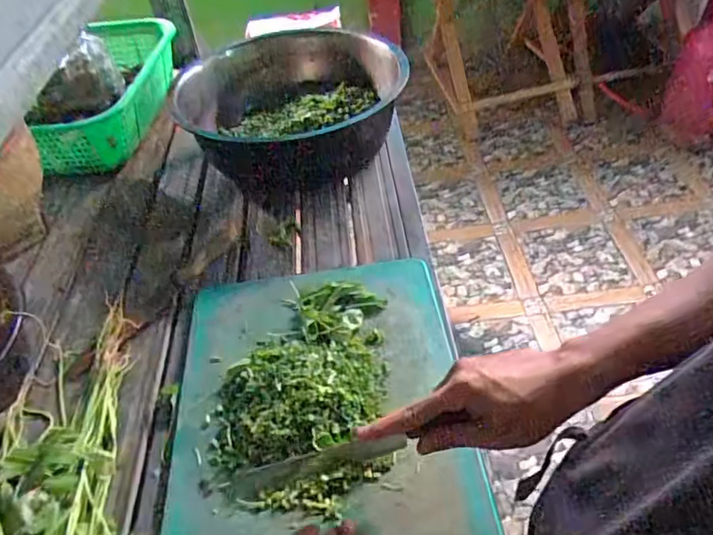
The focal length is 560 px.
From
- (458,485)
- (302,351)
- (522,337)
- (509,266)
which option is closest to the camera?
(458,485)

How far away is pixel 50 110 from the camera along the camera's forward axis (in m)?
1.002

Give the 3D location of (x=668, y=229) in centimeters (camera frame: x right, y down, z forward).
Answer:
(123.0, -14.8, 221.0)

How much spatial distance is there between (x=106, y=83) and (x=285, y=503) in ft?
2.710

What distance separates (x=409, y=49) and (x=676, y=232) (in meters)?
1.440

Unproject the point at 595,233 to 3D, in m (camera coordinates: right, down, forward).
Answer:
(0.947, -0.134, 2.221)

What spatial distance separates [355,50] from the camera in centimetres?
108.2

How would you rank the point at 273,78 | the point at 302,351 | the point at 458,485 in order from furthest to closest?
the point at 273,78
the point at 302,351
the point at 458,485

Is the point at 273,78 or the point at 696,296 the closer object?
the point at 696,296

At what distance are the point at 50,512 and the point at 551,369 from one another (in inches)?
18.25

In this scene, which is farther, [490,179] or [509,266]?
[490,179]

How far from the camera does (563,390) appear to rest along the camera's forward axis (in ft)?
1.399

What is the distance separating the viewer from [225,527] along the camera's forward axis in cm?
49.9

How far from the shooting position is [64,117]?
1.021 metres

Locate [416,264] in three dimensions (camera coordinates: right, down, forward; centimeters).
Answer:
(7.7, -0.4, 71.9)

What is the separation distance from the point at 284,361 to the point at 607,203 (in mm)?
2199

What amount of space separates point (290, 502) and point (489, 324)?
1450 mm

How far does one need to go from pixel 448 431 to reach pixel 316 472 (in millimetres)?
145

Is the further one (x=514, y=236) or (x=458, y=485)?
(x=514, y=236)

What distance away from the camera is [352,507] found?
1.656 ft

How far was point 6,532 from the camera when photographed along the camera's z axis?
0.495 meters

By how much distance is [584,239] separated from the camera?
2.196 m

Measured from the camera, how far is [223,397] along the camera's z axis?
0.595 meters
